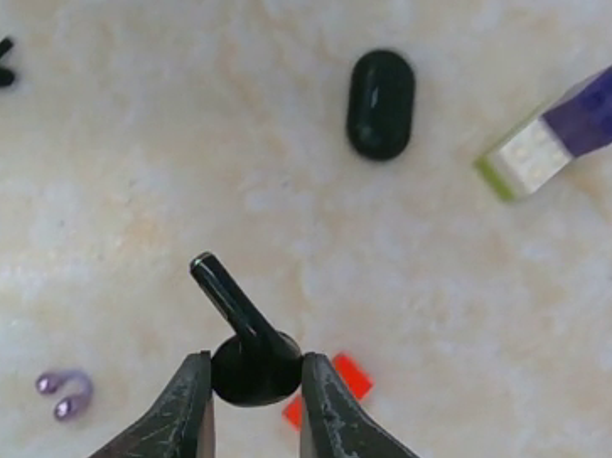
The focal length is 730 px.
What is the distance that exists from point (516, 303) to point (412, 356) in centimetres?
7.5

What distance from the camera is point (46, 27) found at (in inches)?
16.40

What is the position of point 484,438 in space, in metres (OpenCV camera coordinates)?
(0.108, 0.128, 0.441)

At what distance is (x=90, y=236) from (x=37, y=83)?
92 mm

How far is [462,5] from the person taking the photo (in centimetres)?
46.9

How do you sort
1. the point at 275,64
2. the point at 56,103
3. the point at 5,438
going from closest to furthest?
the point at 5,438, the point at 56,103, the point at 275,64

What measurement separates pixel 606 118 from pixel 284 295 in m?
0.200

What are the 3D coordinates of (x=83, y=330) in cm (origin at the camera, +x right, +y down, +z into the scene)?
(-12.5, 5.7, 40.2)

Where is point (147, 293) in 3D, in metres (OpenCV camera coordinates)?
(-0.091, 0.037, 0.411)

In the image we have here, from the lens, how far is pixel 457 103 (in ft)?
1.511

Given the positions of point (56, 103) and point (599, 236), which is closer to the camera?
point (56, 103)

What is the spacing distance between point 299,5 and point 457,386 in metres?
0.249

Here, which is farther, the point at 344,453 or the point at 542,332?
the point at 542,332

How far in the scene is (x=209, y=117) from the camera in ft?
1.409

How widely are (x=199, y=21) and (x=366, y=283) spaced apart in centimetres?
18.4

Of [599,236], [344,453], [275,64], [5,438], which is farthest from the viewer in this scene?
[599,236]

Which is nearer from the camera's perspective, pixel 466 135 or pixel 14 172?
pixel 14 172

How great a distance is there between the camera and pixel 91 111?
16.39 inches

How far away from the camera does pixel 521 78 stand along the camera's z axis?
471mm

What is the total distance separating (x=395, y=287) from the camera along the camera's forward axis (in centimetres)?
44.0

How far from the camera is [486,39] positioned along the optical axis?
1.539 ft

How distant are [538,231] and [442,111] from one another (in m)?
0.096

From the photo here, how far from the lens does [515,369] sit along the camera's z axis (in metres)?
0.449
